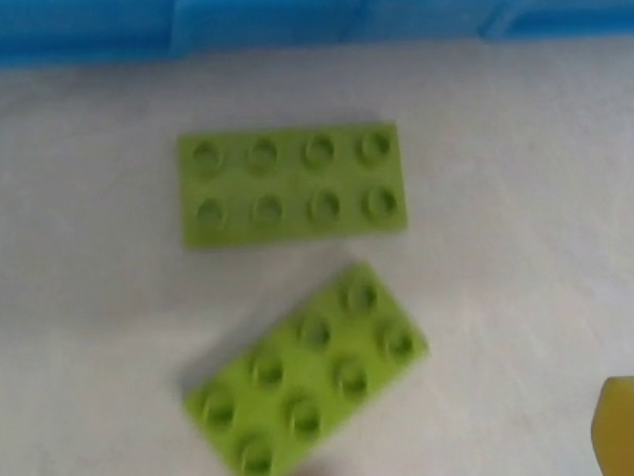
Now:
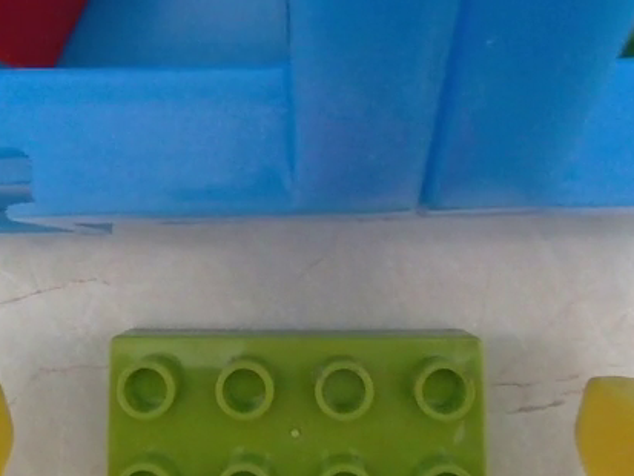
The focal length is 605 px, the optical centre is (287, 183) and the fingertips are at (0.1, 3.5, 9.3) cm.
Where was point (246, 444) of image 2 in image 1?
[267, 185]
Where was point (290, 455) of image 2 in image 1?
[293, 189]
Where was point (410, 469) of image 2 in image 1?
[363, 190]
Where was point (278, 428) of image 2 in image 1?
[284, 175]
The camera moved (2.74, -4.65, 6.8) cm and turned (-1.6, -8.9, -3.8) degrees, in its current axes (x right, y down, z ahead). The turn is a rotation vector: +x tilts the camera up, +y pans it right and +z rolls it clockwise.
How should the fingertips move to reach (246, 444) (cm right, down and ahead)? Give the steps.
Same point in image 1: (267, 185)
Lens distortion: small
Without the rotation = (267, 185) rotated by (1.6, 8.9, 3.8) degrees = (362, 170)
Disparity in y = 170 - 444 = -274 px
Pixels from centre = 170 - 183 = -13 px
Depth = (focal length × move down - pixels from centre × move ahead) / disparity = (605 × (-4.65) - (-13) × 6.8) / (-274) = (-2813.25 - (-88.4)) / (-274) = -2724.85 / (-274) = 9.9 cm
Right of the camera = (x - centre x) × depth / focal length = (246 - 287) × 9.9 / 605 = -0.7 cm
Down from the camera = (y - centre y) × depth / focal length = (444 - 183) × 9.9 / 605 = 4.3 cm
Offset = (right, down, depth) - fingertips = (-0.7, 4.3, 9.9) - (0.1, 3.5, 9.3) = (-0.8, 0.8, 0.6) cm
If I closed now, would that point be between the fingertips? maybe
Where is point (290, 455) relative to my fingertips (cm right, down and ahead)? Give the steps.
Same point in image 1: (293, 189)
Lens distortion: small
Without the rotation = (293, 189) rotated by (1.6, 8.9, 3.8) degrees = (388, 176)
Disparity in y = 176 - 455 = -279 px
Pixels from centre = 176 - 183 = -7 px
Depth = (focal length × move down - pixels from centre × move ahead) / disparity = (605 × (-4.65) - (-7) × 6.8) / (-279) = (-2813.25 - (-47.6)) / (-279) = -2765.65 / (-279) = 9.9 cm
Right of the camera = (x - centre x) × depth / focal length = (290 - 287) × 9.9 / 605 = 0.0 cm
Down from the camera = (y - centre y) × depth / focal length = (455 - 183) × 9.9 / 605 = 4.5 cm
Offset = (right, down, depth) - fingertips = (0.0, 4.5, 9.9) - (0.1, 3.5, 9.3) = (-0.1, 1.0, 0.6) cm
If I closed now, would that point be between the fingertips? maybe
